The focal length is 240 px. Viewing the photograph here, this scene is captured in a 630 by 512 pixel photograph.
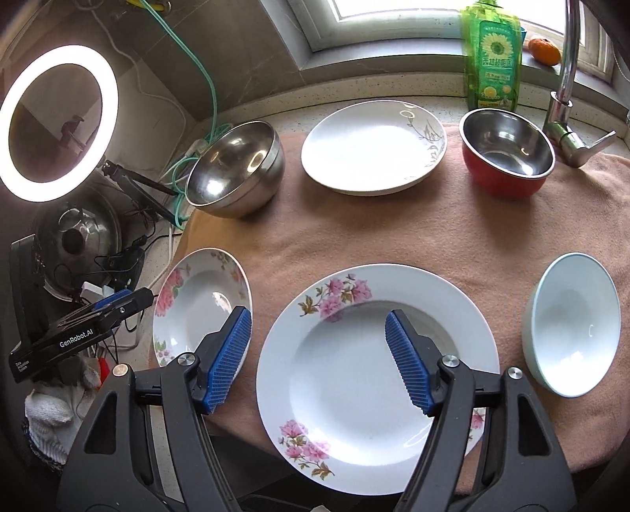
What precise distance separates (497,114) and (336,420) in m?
0.353

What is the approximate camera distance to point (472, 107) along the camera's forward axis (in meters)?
0.284

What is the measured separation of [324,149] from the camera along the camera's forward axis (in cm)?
30.8

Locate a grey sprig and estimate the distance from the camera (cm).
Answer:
(432, 136), 25.2 cm

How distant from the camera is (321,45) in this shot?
0.406m

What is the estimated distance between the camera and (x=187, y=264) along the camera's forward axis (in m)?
0.288

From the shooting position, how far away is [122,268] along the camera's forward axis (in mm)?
450

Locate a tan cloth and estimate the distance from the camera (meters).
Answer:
(394, 232), 0.231 meters

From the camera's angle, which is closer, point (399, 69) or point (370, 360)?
point (370, 360)

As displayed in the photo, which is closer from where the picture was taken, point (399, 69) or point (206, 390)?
point (206, 390)

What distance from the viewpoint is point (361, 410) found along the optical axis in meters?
0.167

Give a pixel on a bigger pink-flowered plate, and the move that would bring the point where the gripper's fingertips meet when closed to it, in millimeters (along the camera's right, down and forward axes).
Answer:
(378, 315), offset (51, 19, 65)

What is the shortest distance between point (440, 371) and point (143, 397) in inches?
4.11

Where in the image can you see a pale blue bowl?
(575, 323)

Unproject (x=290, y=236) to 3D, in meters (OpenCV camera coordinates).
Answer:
(-0.029, -0.014, 0.273)

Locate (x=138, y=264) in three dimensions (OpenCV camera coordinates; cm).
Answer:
(-40.5, 3.4, 44.4)

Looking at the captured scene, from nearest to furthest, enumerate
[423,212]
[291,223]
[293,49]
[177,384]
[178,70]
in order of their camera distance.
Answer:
[177,384]
[423,212]
[291,223]
[293,49]
[178,70]

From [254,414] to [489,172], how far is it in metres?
0.330

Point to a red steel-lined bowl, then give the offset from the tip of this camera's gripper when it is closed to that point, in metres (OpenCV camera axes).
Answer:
(508,154), offset (0.218, -0.145, 0.067)

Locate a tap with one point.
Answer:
[567, 87]

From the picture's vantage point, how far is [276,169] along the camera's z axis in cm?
26.8

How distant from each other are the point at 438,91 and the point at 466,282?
363 mm

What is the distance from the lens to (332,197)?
0.908 feet
